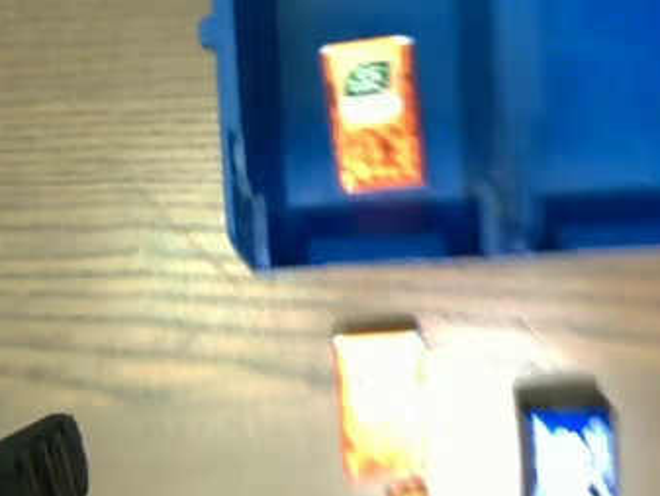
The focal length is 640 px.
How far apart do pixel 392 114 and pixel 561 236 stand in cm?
8.6

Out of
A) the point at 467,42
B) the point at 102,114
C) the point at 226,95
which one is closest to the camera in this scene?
the point at 226,95

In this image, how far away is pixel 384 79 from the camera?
0.856 ft

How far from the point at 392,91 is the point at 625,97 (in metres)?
0.10

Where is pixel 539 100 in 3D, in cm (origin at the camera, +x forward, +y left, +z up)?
(27.3, -9.3, 6.5)

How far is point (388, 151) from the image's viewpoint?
266mm

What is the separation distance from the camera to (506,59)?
0.867ft

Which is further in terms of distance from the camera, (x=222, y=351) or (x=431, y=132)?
(x=222, y=351)

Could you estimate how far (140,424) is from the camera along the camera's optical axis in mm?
304

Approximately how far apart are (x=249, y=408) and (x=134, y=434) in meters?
0.06

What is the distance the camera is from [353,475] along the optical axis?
296 millimetres

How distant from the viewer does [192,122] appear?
11.50 inches

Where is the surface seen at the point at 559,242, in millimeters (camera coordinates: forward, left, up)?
(253, -94, 2)

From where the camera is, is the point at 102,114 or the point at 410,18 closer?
the point at 410,18

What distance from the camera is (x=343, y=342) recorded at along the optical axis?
0.28m

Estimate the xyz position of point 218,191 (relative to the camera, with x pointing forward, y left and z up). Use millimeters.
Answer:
(293, 50, 26)

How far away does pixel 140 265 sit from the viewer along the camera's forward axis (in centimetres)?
29.9

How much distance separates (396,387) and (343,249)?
6.8 centimetres

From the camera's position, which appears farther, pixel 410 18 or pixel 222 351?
pixel 222 351

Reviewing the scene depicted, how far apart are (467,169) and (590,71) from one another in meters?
0.07

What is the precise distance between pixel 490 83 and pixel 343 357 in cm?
13.4

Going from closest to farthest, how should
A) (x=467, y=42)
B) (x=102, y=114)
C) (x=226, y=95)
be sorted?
1. (x=226, y=95)
2. (x=467, y=42)
3. (x=102, y=114)

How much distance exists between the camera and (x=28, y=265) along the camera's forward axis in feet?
1.00
